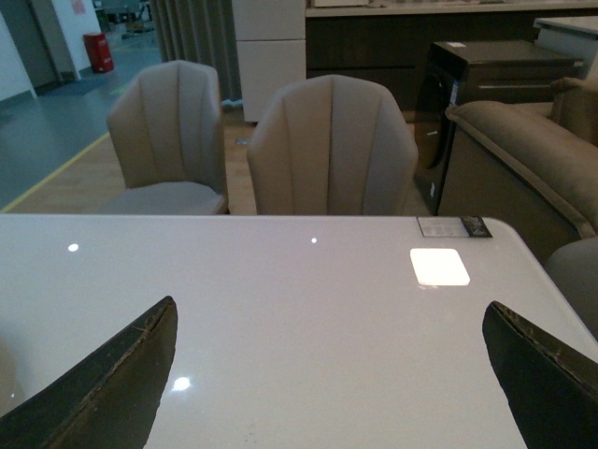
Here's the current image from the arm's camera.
Prompt: Let me know the depth of the point at 273,387. Measure in inches. No need to be exact. Answer in JSON.
Response: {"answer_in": 19}

Prompt: Let me know the depth of the point at 452,226. Measure in inches. No need to be exact. Answer in JSON.
Response: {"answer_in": 32}

Prompt: Let me know the depth of the point at 219,166. Measure in inches. No need to be exact. Answer in JSON.
Response: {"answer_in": 51}

Prompt: Let me know the depth of the point at 349,158. Measure in inches. No need to be exact. Answer in JSON.
Response: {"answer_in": 40}

Prompt: Let me know the depth of the point at 91,362. Measure in inches. No need to be exact. Answer in JSON.
Response: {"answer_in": 3}

Prompt: Let me know the depth of the point at 135,383. Measure in inches. No need to be exact. Answer in JSON.
Response: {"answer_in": 3}

